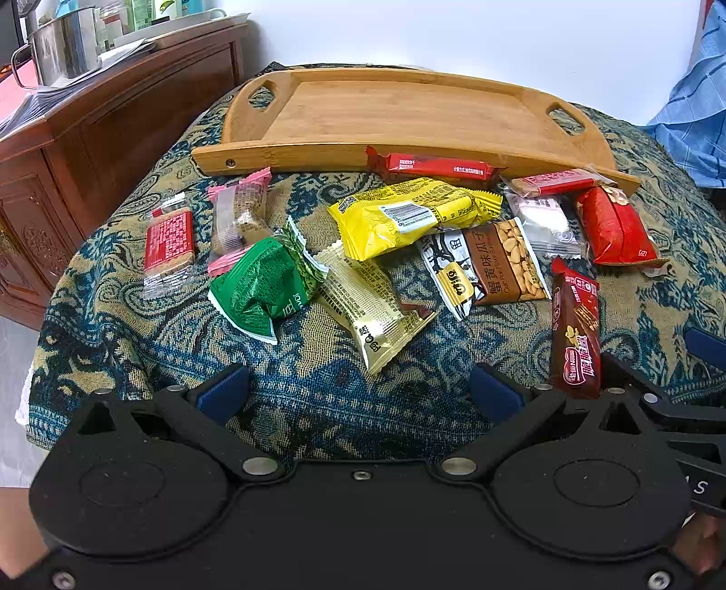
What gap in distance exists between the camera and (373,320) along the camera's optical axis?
14.9 centimetres

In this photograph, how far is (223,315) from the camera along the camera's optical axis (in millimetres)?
162

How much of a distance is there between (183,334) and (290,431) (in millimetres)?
77

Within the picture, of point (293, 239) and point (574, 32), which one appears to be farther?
point (574, 32)

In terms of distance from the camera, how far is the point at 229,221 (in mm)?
180

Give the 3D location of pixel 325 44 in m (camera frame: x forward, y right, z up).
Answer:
(0.549, -0.073, 0.484)

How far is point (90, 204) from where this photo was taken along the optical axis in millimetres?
247

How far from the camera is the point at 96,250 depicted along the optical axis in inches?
7.58

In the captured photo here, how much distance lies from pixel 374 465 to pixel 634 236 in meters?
0.21

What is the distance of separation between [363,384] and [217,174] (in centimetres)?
19.6

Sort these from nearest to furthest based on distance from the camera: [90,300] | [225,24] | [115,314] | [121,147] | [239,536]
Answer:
[239,536], [115,314], [90,300], [121,147], [225,24]

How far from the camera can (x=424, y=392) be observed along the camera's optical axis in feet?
0.46

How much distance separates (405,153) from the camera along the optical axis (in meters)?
0.22

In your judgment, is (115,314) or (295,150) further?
(295,150)

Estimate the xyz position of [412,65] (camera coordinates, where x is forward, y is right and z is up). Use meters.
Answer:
(0.566, 0.102, 0.440)

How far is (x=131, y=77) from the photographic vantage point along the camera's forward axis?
0.24 meters

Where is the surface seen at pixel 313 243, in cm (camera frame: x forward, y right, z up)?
(19.3, -2.7, 2.5)

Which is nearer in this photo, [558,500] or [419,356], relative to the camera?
[558,500]

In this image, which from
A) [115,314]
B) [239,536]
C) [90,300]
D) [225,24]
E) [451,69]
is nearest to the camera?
[239,536]

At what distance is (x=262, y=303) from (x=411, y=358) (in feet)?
0.24

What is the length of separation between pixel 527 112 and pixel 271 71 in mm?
468

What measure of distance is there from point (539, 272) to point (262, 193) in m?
0.17

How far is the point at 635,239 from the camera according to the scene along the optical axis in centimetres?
16.5
